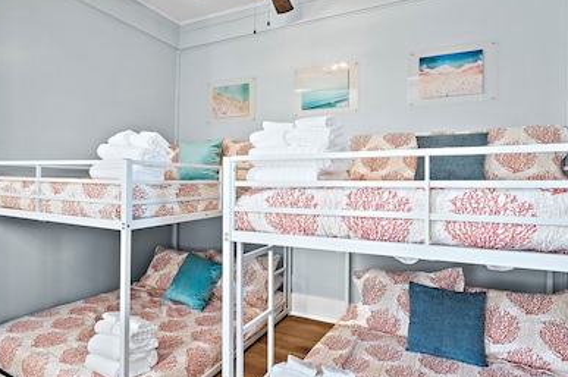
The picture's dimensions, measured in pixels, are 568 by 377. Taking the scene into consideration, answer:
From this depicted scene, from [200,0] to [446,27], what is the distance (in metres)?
2.10

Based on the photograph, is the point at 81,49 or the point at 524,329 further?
the point at 81,49

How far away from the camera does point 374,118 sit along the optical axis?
3012mm

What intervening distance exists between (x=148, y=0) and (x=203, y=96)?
0.98m

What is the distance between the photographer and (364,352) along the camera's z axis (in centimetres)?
216

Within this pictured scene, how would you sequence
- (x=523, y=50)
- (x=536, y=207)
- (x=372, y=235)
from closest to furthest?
(x=536, y=207) → (x=372, y=235) → (x=523, y=50)

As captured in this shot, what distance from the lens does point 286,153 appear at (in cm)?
152

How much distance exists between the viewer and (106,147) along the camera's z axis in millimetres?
1966

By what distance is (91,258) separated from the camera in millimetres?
2995

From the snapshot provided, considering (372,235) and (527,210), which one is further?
(372,235)

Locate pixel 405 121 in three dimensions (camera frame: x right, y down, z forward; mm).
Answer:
(926, -525, 2906)

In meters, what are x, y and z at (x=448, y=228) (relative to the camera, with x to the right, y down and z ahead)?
(0.50, 0.12, 1.17)

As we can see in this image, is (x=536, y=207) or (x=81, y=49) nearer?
(x=536, y=207)

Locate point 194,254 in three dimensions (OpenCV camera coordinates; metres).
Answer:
(-0.78, 0.56, 3.17)

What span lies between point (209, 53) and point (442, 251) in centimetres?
321

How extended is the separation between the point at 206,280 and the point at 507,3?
2.95m

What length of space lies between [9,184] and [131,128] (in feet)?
4.33

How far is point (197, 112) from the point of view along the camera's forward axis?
376 centimetres

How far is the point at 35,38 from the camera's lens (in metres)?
2.54

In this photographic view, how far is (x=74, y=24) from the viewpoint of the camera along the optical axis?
9.10ft

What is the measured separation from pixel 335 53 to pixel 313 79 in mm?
277

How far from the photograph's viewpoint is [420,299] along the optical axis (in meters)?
2.28

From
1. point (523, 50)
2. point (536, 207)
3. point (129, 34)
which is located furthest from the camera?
point (129, 34)
